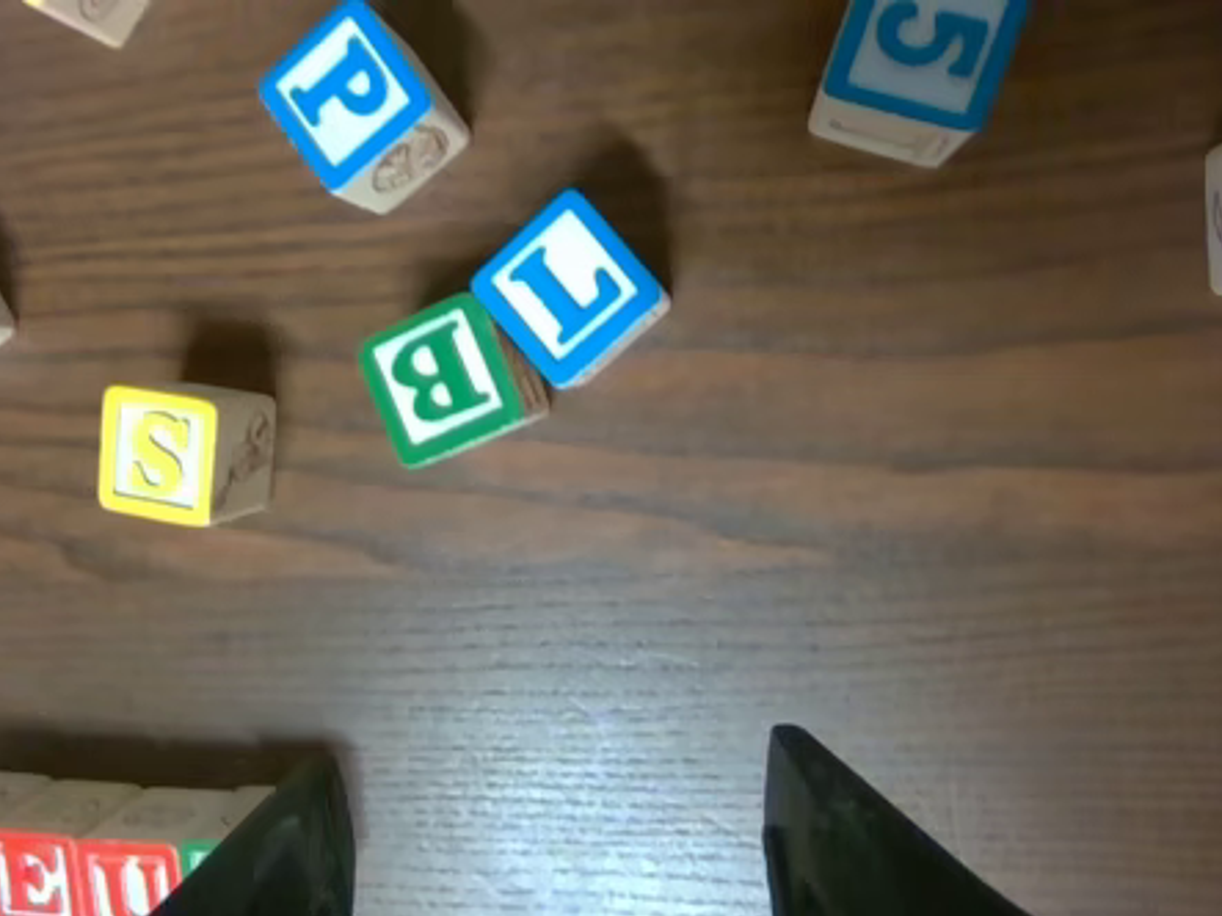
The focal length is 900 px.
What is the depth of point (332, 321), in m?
0.228
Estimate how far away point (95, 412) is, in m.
0.246
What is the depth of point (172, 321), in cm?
23.7
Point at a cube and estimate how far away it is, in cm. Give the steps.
Pixel: (354, 97)
Edges: (304, 159), (420, 65)
Apparent size = √((420 − 304)² + (159 − 65)²) = 149 px
Physical size ≈ 3.2 cm
Distance from the camera = focal length × physical size ÷ apparent size = 900 × 3.2 ÷ 149 = 19.3 cm
